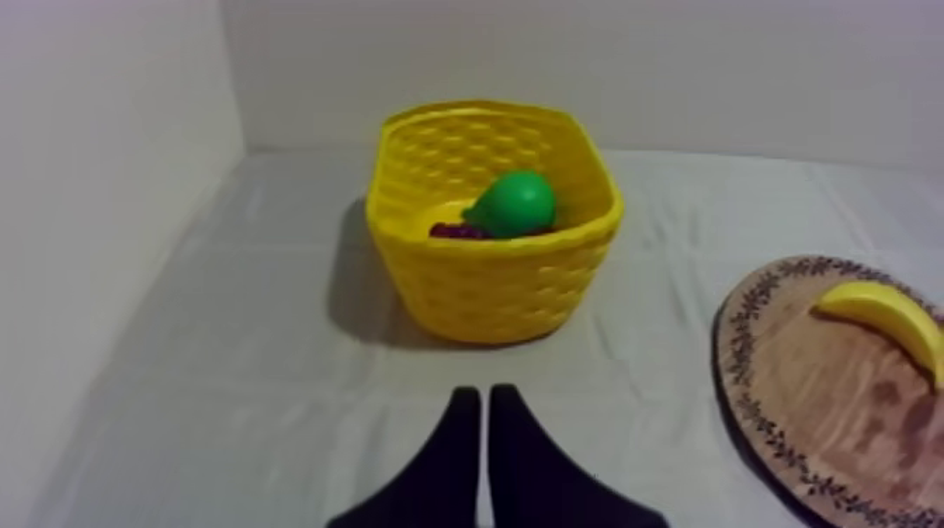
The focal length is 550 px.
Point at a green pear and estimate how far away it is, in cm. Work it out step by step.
Location: (516, 202)
Opposite edges: (462, 214), (554, 196)
Span in the image = √((554 − 462)² + (214 − 196)²) = 94 px
Physical span ≈ 9.5 cm
Depth = focal length × physical span ÷ span in the image = 550 × 9.5 ÷ 94 = 55.6 cm
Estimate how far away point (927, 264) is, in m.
0.497
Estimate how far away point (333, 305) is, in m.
0.482
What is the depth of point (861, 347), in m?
0.410
